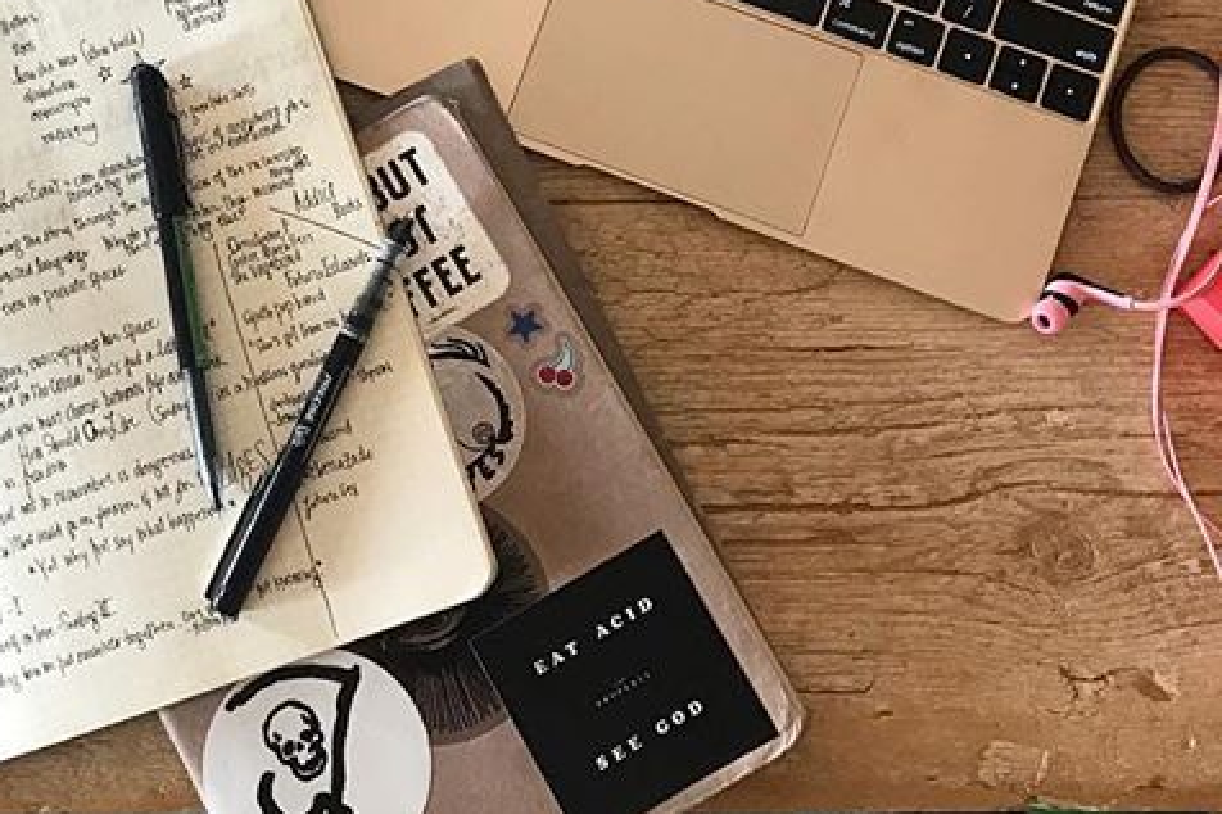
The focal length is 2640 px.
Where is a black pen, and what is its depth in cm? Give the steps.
Location: (175, 255)
Endpoints: (145, 65), (216, 507)
Apparent size = √((216 - 145)² + (507 - 65)²) = 448 px
Physical size ≈ 15.3 cm
Depth = focal length × physical size / apparent size = 2640 × 15.3 / 448 = 90.2 cm
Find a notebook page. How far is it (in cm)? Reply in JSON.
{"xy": [93, 358], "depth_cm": 90.2}
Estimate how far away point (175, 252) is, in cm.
90.0
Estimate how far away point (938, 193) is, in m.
0.922
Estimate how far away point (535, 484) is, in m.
0.897
